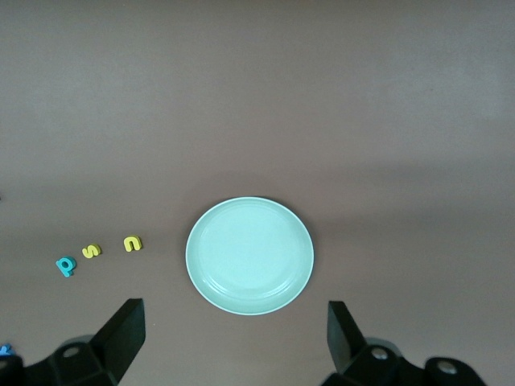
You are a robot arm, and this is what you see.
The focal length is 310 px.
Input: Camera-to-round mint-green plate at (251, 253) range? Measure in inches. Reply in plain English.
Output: About 19.7 in.
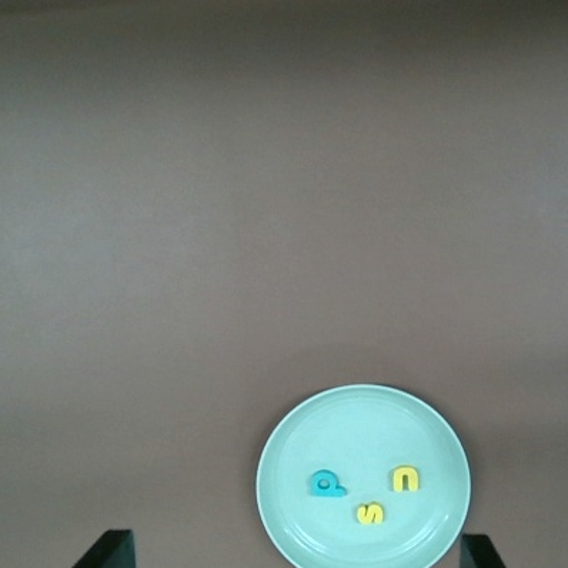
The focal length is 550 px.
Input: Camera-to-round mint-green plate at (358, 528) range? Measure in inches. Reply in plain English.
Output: About 21.1 in.
